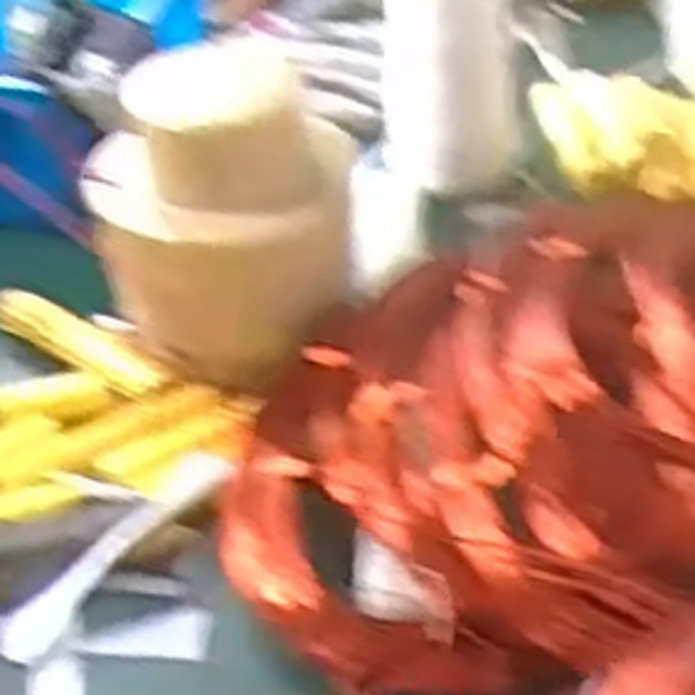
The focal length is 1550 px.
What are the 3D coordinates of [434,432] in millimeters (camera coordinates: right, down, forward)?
(32, 32, 574)

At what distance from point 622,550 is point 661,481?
0.034m

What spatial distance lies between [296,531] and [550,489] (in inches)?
3.74

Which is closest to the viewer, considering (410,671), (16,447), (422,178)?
(410,671)

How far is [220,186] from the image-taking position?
618 mm

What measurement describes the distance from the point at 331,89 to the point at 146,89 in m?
0.218

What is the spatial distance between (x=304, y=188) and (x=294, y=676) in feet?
0.644

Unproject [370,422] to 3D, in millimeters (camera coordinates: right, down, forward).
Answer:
(9, 28, 577)

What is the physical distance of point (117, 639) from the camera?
55.8 cm

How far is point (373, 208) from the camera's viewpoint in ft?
2.576

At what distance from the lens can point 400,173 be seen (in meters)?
0.803

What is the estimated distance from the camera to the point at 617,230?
69.2cm

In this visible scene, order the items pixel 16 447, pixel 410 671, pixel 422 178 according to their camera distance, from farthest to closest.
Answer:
pixel 422 178 → pixel 16 447 → pixel 410 671

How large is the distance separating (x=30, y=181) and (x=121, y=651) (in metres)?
0.300

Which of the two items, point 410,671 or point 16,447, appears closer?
point 410,671

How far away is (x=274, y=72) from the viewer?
665 mm

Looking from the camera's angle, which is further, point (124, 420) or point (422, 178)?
point (422, 178)

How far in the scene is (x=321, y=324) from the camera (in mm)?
655

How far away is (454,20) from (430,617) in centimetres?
33.2

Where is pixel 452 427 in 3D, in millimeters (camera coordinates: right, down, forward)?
(39, 30, 575)

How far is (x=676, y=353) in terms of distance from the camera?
624 mm

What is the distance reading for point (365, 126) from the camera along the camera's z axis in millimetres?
832

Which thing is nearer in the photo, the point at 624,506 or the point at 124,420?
the point at 624,506
